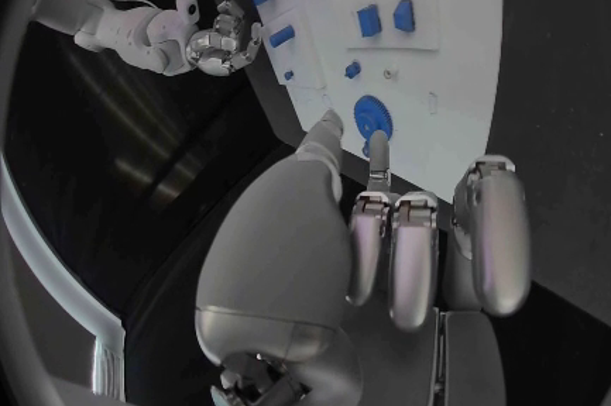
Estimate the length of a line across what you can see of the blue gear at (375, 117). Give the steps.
True size ≈ 4.8 cm
Opposite edges: (354, 117), (391, 117)
Size in pixels = 391 - 354 = 37 px
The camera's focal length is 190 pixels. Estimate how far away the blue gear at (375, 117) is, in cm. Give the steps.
Depth = focal length × true size / size in pixels = 190 × 4.8 / 37 = 24.6 cm
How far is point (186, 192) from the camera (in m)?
0.687
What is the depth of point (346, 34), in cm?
19.7
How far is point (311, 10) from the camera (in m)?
0.214
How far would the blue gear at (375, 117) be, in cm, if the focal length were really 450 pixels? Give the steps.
Depth = focal length × true size / size in pixels = 450 × 4.8 / 37 = 58.4 cm
